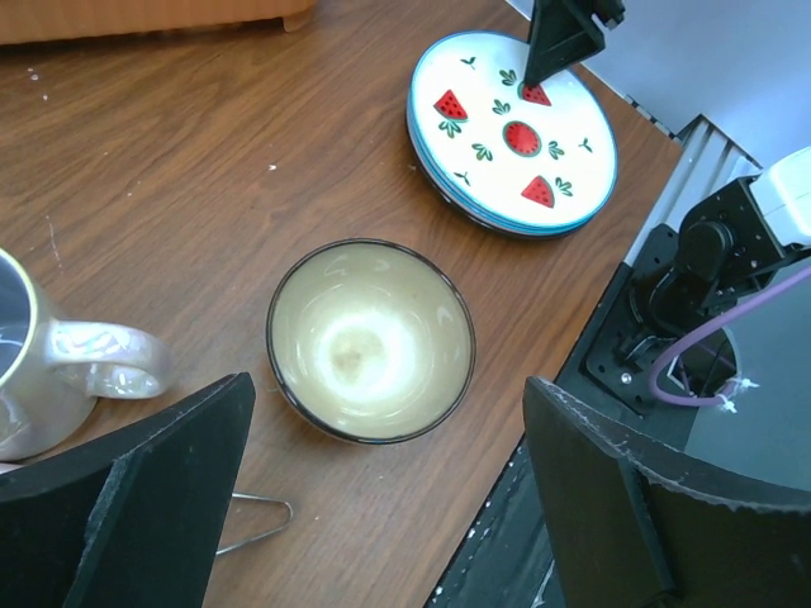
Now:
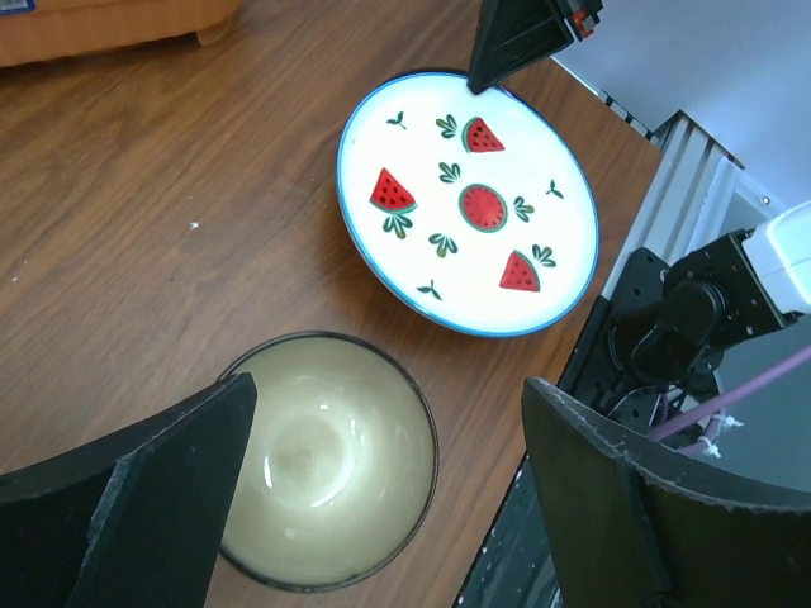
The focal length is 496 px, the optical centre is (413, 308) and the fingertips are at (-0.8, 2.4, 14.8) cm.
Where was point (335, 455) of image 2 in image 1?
[381, 358]
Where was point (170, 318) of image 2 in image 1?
[249, 237]
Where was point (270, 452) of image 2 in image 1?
[326, 351]
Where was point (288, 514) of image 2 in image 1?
[342, 401]
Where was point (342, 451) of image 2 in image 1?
[387, 355]
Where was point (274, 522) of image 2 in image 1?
[332, 403]
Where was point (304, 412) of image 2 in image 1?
[355, 318]
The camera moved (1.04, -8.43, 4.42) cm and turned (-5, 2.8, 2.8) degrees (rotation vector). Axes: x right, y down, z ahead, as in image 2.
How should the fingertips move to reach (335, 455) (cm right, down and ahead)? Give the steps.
Same point in image 1: (381, 358)
Lens distortion: small
Corrected for the turn = (381, 358) rotated by (5, -2.8, -2.8) degrees = (358, 317)
Disparity in y = 317 - 455 = -138 px
Pixels from centre = 317 - 308 = 9 px
Depth = (focal length * move down - pixels from centre * move ahead) / disparity = (496 * (-8.43) - 9 * 4.42) / (-138) = (-4181.28 - 39.78) / (-138) = -4221.06 / (-138) = 30.6 cm
Right of the camera = (x - centre x) * depth / focal length = (335 - 413) * 30.6 / 496 = -4.8 cm
Down from the camera = (y - centre y) * depth / focal length = (455 - 308) * 30.6 / 496 = 9.1 cm
Offset = (right, down, depth) - fingertips = (-4.8, 9.1, 30.6) - (-0.8, 2.4, 14.8) = (-4.0, 6.7, 15.8) cm
Is that point where the fingertips would close? no
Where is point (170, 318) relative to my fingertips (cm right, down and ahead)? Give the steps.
Same point in image 1: (249, 237)
Lens distortion: small
Corrected for the turn = (249, 237) rotated by (5, -2.8, -2.8) degrees = (214, 200)
Disparity in y = 200 - 318 = -118 px
Pixels from centre = 200 - 308 = -108 px
Depth = (focal length * move down - pixels from centre * move ahead) / disparity = (496 * (-8.43) - (-108) * 4.42) / (-118) = (-4181.28 - (-477.36)) / (-118) = -3703.92 / (-118) = 31.4 cm
Right of the camera = (x - centre x) * depth / focal length = (170 - 413) * 31.4 / 496 = -15.4 cm
Down from the camera = (y - centre y) * depth / focal length = (318 - 308) * 31.4 / 496 = 0.6 cm
Offset = (right, down, depth) - fingertips = (-15.4, 0.6, 31.4) - (-0.8, 2.4, 14.8) = (-14.6, -1.8, 16.6) cm
Is that point where the fingertips would close? no
